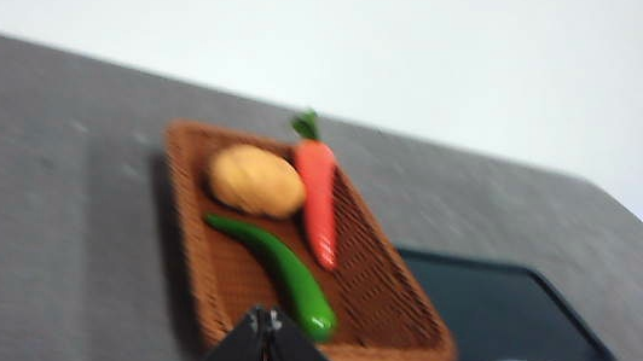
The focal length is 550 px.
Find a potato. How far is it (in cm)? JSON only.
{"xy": [249, 178], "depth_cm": 49.7}
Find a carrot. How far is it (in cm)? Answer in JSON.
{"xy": [313, 158], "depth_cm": 54.4}
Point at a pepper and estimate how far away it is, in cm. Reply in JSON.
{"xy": [313, 313], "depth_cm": 40.5}
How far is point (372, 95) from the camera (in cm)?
88.4
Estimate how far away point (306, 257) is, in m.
0.510
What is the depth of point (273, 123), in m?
0.767
